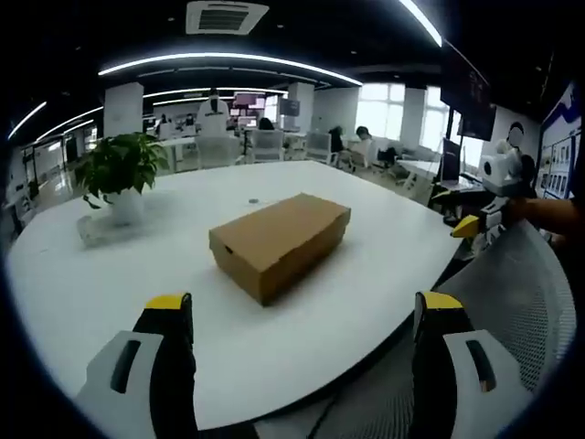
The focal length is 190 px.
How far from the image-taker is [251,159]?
288.6 cm

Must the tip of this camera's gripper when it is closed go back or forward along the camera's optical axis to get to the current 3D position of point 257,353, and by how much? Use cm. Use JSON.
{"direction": "forward", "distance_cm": 9.9}

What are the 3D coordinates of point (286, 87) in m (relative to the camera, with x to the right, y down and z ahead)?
(-0.552, -4.666, 6.211)

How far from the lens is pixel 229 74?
470.9cm

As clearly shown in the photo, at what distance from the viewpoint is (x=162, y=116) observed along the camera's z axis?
468.2cm

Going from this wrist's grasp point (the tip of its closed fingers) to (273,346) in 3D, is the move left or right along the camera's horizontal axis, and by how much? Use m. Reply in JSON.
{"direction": "left", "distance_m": 0.039}

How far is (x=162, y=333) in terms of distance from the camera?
0.174 ft

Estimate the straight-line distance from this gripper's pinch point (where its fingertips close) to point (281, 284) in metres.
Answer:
0.222

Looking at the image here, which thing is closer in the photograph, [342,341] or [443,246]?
[342,341]

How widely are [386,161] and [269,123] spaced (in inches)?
119.35

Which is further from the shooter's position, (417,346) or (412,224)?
(412,224)

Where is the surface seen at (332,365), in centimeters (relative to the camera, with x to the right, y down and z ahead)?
(4.5, 22.2, 21.3)

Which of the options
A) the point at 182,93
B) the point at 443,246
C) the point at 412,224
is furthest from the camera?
the point at 182,93

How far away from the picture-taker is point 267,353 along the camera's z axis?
0.225 meters

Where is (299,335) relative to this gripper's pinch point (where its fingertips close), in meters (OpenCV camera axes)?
(0.000, 0.143, 0.136)

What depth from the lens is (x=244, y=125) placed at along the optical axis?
132.28 inches

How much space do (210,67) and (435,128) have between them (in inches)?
245.45

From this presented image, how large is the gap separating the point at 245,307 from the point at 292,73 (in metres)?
6.572

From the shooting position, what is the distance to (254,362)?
0.682ft

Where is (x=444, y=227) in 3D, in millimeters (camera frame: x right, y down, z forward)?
(576, 63, 622)

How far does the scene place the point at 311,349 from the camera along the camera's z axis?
23.7 cm

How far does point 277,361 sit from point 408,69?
17.697 feet

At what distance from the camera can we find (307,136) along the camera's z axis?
127.06 inches

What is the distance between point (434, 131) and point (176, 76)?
7384mm

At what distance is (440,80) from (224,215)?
221.64 inches

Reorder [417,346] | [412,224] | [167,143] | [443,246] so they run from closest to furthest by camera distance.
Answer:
1. [417,346]
2. [443,246]
3. [412,224]
4. [167,143]
